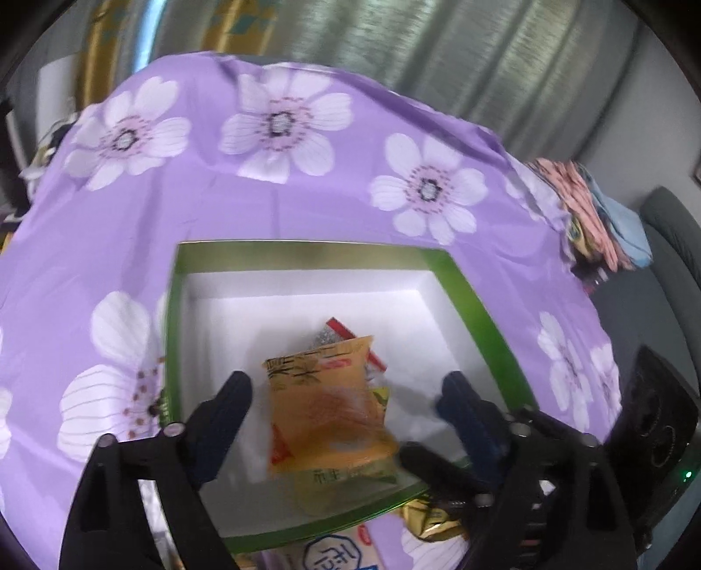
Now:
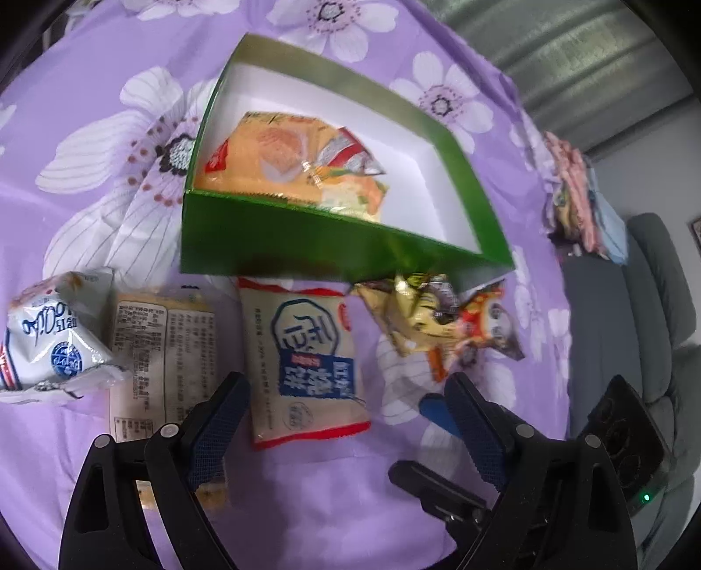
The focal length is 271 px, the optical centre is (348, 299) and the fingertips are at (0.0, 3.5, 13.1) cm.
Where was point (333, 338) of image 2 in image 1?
[356, 556]
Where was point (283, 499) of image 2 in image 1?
out of view
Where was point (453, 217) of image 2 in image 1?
[465, 348]
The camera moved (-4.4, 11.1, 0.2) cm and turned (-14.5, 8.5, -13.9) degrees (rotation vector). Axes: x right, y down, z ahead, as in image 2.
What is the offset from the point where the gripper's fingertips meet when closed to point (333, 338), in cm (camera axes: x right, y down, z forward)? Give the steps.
Match in image 1: (356, 556)
Lens distortion: too large to triangulate
Depth by eye ≈ 15.6 cm
Right of the camera = (x − centre x) × depth / focal length = (333 − 348) × 15.6 / 271 = -0.9 cm
Down from the camera = (y − centre y) × depth / focal length = (338 − 299) × 15.6 / 271 = 2.2 cm
Offset = (right, down, depth) − fingertips = (-0.9, 2.2, 15.6) − (0.0, 3.5, 13.1) = (-0.9, -1.3, 2.5) cm
Between the fingers? no
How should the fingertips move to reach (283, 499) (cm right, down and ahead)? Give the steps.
Match in image 1: out of view, so can't triangulate
Depth by eye ≈ 11.2 cm
Right of the camera ≈ -3.4 cm
Down from the camera ≈ 10.6 cm
Offset = (right, down, depth) − fingertips = (-3.4, 10.6, 11.2) − (0.0, 3.5, 13.1) = (-3.4, 7.1, -1.9) cm
Between the fingers? no
